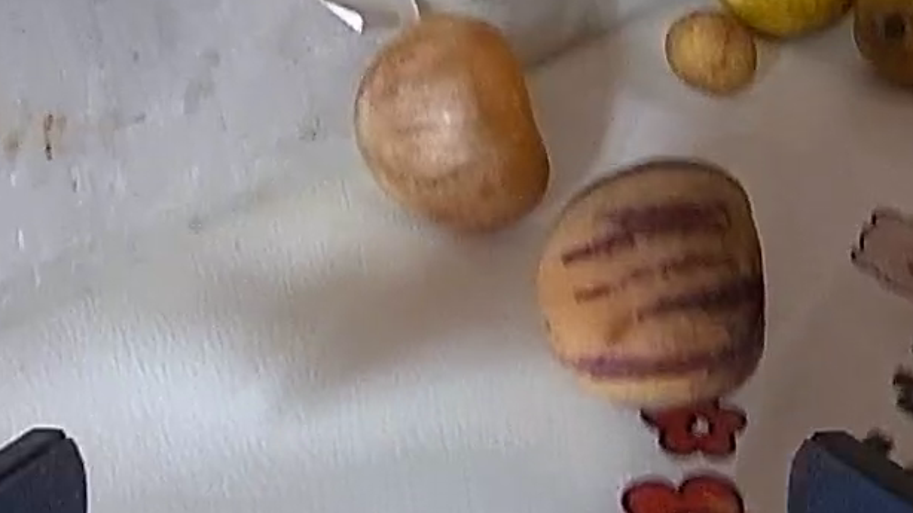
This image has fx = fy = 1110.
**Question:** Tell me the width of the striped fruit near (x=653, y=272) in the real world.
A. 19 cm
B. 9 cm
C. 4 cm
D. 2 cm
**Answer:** C. 4 cm

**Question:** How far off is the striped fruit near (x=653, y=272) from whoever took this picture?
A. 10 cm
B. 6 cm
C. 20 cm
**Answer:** C. 20 cm

